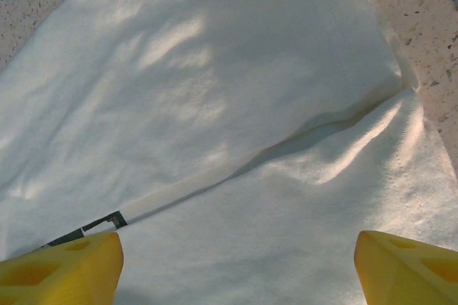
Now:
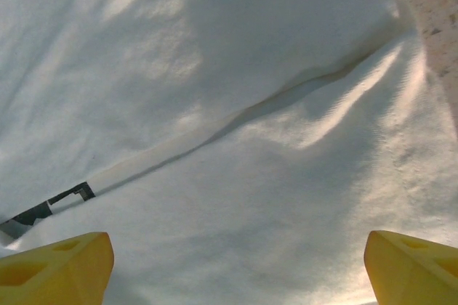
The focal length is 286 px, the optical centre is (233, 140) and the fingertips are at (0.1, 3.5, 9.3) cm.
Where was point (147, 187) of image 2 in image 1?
[176, 217]
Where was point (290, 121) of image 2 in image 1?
[307, 162]
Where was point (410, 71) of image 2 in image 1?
[410, 123]
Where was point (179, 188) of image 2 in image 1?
[207, 217]
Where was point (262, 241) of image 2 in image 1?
[285, 267]
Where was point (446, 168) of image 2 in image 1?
[447, 203]
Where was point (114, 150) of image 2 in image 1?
[146, 182]
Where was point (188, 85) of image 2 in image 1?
[215, 127]
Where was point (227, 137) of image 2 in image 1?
[251, 173]
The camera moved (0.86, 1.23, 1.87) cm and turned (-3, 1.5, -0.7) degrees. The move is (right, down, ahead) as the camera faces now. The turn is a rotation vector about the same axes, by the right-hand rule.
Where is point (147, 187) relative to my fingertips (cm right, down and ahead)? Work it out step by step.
Match in image 1: (176, 217)
Lens distortion: small
Corrected for the turn = (176, 217) rotated by (3, -1.5, 0.7) degrees = (168, 201)
Parallax in x = 168 - 147 = 21 px
Pixels from centre = 168 - 233 = -65 px
Depth = (focal length * move right - pixels from centre * move ahead) / parallax = (286 * 0.86 - (-65) * 1.87) / 21 = (245.96 - (-121.55)) / 21 = 367.51 / 21 = 17.5 cm
Right of the camera = (x - centre x) * depth / focal length = (147 - 233) * 17.5 / 286 = -5.3 cm
Down from the camera = (y - centre y) * depth / focal length = (187 - 140) * 17.5 / 286 = 2.9 cm
Offset = (right, down, depth) - fingertips = (-5.3, 2.9, 17.5) - (0.1, 3.5, 9.3) = (-5.4, -0.6, 8.2) cm
Between the fingers? no
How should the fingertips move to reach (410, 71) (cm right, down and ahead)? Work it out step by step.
Match in image 1: (410, 123)
Lens distortion: small
Corrected for the turn = (410, 123) rotated by (3, -1.5, 0.7) degrees = (401, 110)
Parallax in y = 110 - 71 = 39 px
Pixels from centre = 110 - 140 = -30 px
Depth = (focal length * move down - pixels from centre * move ahead) / parallax = (286 * 1.23 - (-30) * 1.87) / 39 = (351.78 - (-56.1)) / 39 = 407.88 / 39 = 10.5 cm
Right of the camera = (x - centre x) * depth / focal length = (410 - 233) * 10.5 / 286 = 6.5 cm
Down from the camera = (y - centre y) * depth / focal length = (71 - 140) * 10.5 / 286 = -2.5 cm
Offset = (right, down, depth) - fingertips = (6.5, -2.5, 10.5) - (0.1, 3.5, 9.3) = (6.4, -6.0, 1.2) cm
Between the fingers? no
